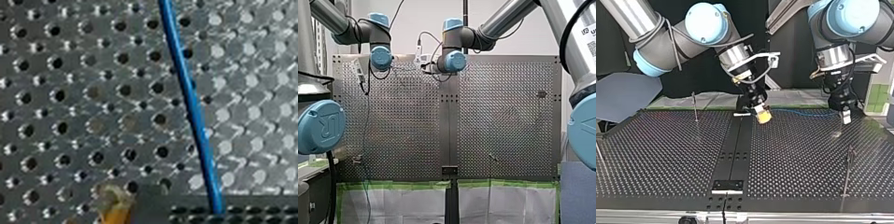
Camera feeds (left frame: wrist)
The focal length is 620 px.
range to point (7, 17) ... 0.395 metres
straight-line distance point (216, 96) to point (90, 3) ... 0.096 metres
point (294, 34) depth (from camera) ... 0.384 metres
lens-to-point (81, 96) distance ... 0.388 metres
